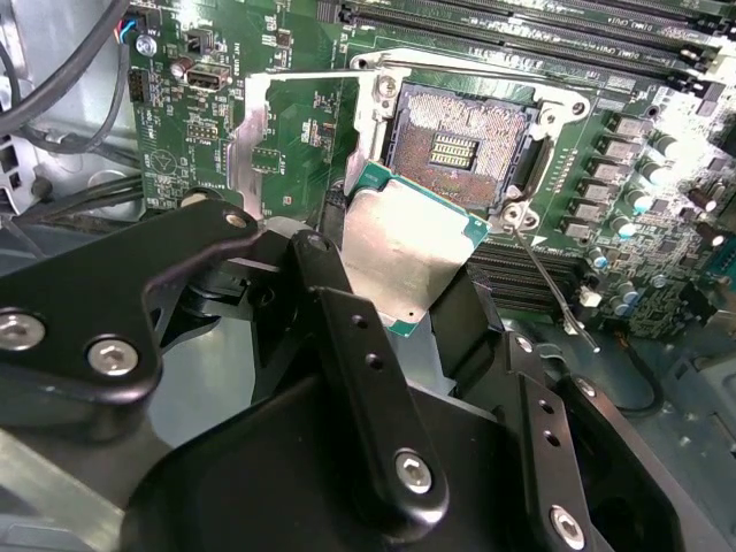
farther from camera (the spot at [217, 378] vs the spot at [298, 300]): the spot at [217, 378]
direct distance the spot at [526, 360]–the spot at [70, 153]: 9.2 in
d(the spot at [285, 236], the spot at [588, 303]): 6.8 in
